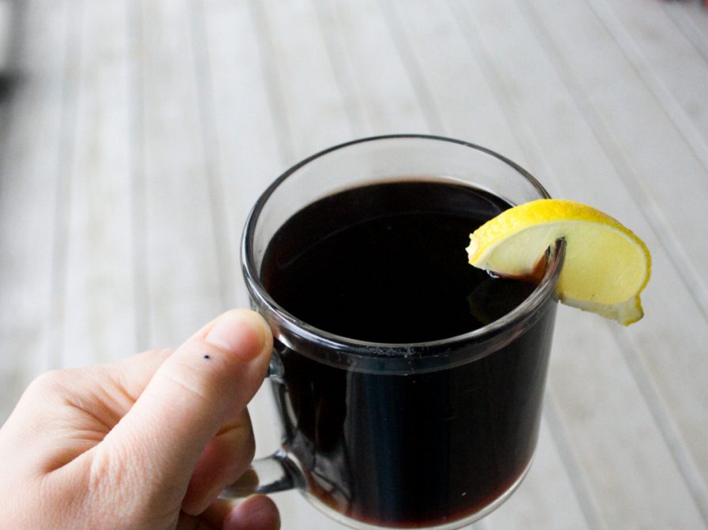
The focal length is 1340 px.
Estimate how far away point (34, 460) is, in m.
0.350
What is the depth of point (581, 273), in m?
0.336
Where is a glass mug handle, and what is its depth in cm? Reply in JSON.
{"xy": [268, 466], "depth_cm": 39.3}
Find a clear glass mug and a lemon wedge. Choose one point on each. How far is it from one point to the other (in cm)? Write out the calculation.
Clear glass mug: pixel (401, 393), depth ≈ 32.2 cm
Lemon wedge: pixel (587, 255), depth ≈ 33.0 cm
Difference across the image ≈ 5.8 cm
Depth difference = 33.0 − 32.2 = 0.8 cm
Distance = √(difference across the image² + depth difference²) = √(5.8² + 0.8²) = 5.9 cm
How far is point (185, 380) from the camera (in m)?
0.342
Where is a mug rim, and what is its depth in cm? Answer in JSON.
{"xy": [394, 346], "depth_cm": 30.9}
